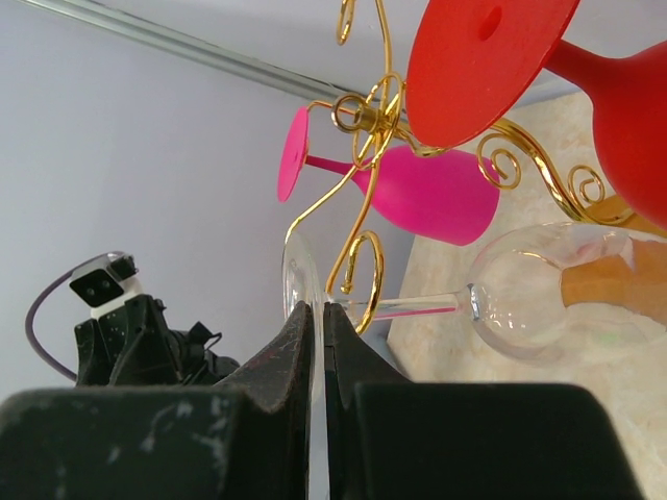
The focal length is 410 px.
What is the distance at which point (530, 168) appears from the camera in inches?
21.88

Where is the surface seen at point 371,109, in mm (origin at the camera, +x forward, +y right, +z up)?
(230, 22, 81)

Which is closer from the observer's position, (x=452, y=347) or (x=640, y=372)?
(x=640, y=372)

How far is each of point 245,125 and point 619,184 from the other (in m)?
0.69

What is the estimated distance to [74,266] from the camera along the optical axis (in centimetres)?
71.8

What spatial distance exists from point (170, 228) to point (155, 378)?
0.41 meters

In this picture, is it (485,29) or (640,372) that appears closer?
(485,29)

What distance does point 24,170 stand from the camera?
0.67 metres

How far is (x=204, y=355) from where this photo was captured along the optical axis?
20.11 inches

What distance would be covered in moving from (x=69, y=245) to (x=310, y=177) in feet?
1.48

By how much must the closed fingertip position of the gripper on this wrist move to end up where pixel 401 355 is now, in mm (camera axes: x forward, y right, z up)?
(626, 133, -174)

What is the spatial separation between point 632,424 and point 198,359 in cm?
45.8

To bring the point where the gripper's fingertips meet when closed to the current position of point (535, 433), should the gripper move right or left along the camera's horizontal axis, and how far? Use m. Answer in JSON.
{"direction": "right", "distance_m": 0.020}

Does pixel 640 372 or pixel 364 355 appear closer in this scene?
pixel 364 355

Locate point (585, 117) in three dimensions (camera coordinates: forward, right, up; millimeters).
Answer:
(488, 304, 165)

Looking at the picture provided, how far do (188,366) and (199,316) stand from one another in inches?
12.97

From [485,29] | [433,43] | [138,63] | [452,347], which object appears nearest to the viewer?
[485,29]

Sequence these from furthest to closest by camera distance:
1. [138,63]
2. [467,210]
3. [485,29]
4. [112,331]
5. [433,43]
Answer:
1. [138,63]
2. [112,331]
3. [467,210]
4. [433,43]
5. [485,29]

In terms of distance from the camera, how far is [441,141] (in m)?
0.13

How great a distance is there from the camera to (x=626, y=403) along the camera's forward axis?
37.5 cm

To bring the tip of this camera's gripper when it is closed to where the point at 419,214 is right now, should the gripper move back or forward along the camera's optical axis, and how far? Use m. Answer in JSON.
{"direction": "forward", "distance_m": 0.187}

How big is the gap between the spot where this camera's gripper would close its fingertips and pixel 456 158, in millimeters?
240

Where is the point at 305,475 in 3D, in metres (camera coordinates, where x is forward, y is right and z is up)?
(0.062, -0.004, -0.034)

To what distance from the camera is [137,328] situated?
15.80 inches

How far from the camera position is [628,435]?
0.37 metres

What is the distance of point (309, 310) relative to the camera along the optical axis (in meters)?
0.13

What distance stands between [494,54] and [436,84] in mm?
29
